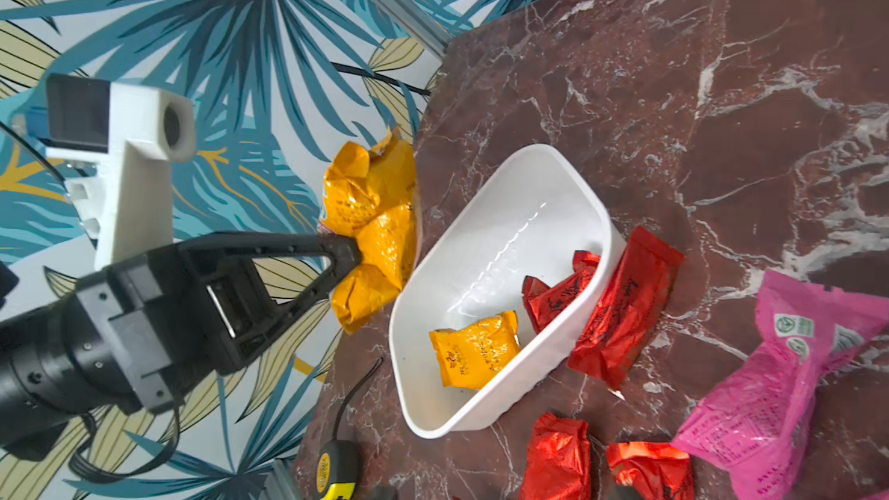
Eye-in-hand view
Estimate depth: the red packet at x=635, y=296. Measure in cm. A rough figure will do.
29 centimeters
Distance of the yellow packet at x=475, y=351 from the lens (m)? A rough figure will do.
0.36 meters
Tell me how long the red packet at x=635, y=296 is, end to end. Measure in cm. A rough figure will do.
10 centimeters
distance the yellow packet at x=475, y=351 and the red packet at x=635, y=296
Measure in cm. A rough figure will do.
15 centimeters
